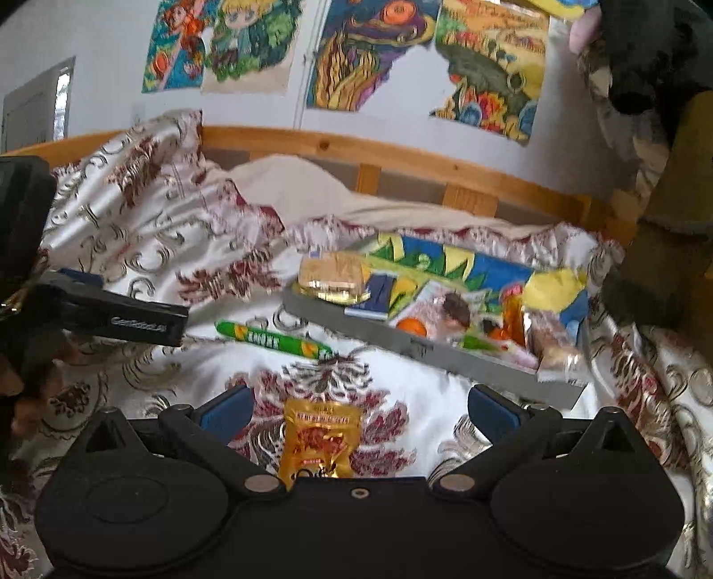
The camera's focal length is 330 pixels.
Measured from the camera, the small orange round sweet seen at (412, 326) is 0.34 m away.
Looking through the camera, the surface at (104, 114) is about 0.72 m away.
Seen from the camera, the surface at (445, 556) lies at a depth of 0.04 m.
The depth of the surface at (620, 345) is 0.30 m.
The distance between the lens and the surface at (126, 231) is 0.44 m.
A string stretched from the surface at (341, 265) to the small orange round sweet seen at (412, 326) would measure 0.13 m.
